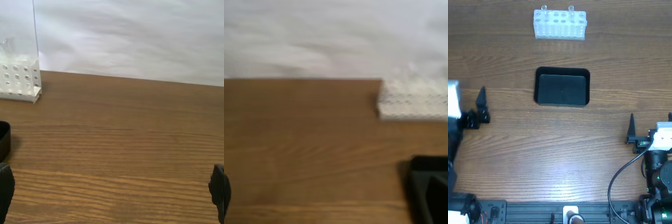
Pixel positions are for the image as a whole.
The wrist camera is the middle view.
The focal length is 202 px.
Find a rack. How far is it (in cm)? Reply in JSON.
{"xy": [422, 99], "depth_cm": 45.0}
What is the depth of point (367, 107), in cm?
53.3
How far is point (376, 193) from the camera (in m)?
0.358
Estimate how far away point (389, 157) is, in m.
0.416
